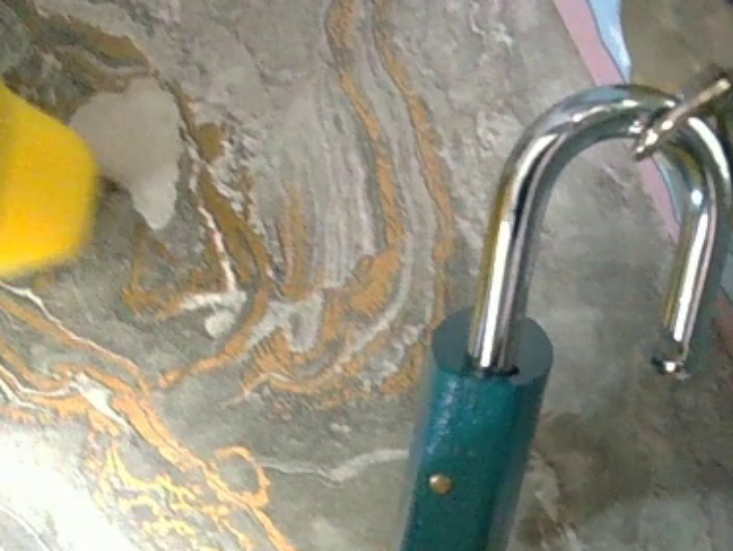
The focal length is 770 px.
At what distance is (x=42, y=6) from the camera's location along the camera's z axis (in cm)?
11.8

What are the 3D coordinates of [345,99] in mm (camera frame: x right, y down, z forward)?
(-3, -25, 109)

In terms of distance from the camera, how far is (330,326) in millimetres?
108

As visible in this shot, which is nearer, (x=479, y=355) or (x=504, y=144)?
(x=479, y=355)

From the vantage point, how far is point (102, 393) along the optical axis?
0.114 meters

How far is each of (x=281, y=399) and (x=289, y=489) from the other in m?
0.013

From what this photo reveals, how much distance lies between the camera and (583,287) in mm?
102

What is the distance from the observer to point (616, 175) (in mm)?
102

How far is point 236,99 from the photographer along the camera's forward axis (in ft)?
0.368

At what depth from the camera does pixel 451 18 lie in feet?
0.351

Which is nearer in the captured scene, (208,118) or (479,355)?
(479,355)

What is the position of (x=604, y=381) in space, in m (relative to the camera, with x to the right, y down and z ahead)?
(0.032, 0.014, 0.101)

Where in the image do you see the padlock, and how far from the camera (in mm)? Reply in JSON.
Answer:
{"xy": [457, 469], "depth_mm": 64}

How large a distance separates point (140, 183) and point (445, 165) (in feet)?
0.146

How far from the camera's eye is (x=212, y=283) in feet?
0.366

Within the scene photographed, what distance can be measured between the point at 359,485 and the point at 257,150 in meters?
0.050

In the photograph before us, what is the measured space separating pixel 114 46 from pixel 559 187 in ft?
0.222

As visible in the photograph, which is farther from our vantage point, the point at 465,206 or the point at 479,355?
the point at 465,206
